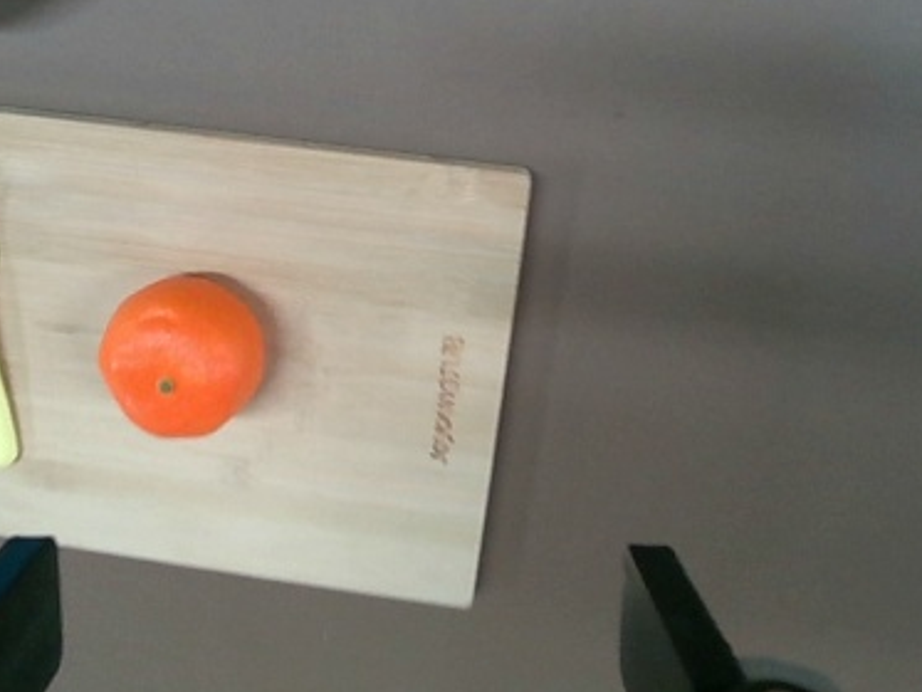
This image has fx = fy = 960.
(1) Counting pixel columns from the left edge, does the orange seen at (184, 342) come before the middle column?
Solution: yes
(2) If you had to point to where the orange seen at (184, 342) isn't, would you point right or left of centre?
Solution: right
